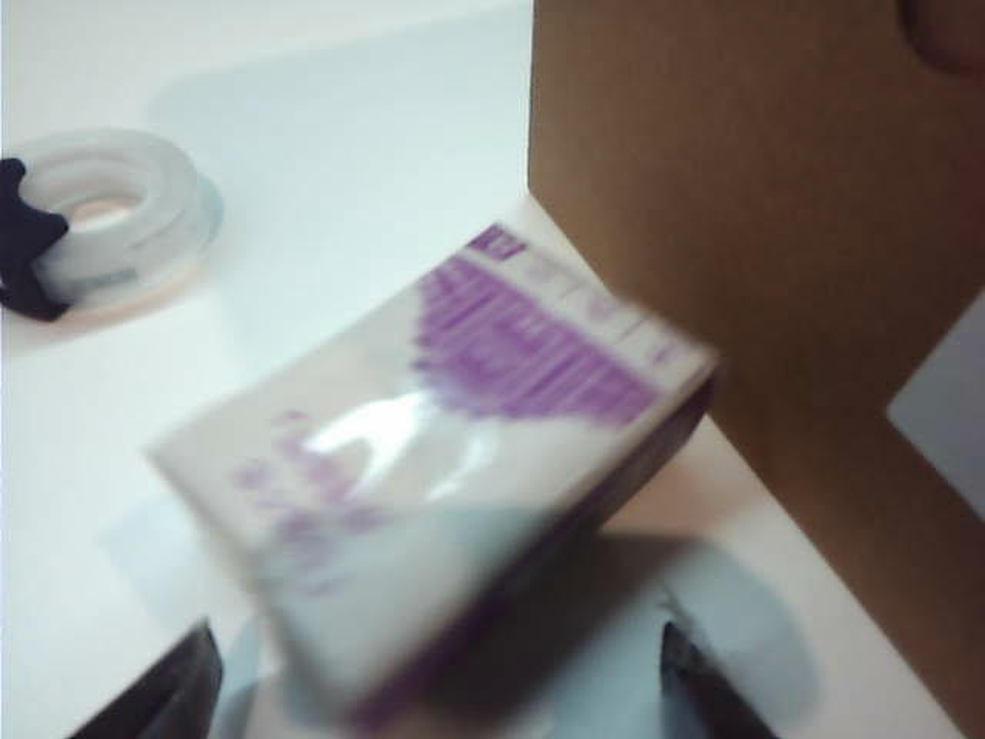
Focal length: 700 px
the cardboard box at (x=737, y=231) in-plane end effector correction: 4.7cm right, then 4.3cm up
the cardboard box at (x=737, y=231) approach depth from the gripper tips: 4.9cm
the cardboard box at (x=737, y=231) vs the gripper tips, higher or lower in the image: higher
